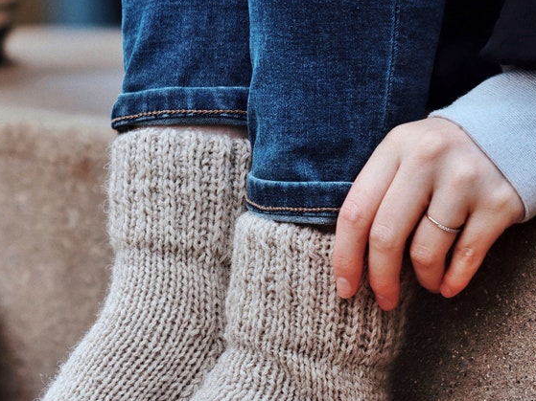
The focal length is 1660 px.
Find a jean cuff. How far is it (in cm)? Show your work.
Pixel: (180, 106)
Endpoints: (113, 110), (246, 104)
Span in the image = √((246 - 113)² + (110 - 104)²) = 133 px
Real span ≈ 8.2 cm
Distance = focal length × real span / span in the image = 1660 × 8.2 / 133 = 102.3 cm
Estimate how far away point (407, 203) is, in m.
0.924
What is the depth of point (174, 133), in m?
1.009
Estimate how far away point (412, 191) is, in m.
0.922
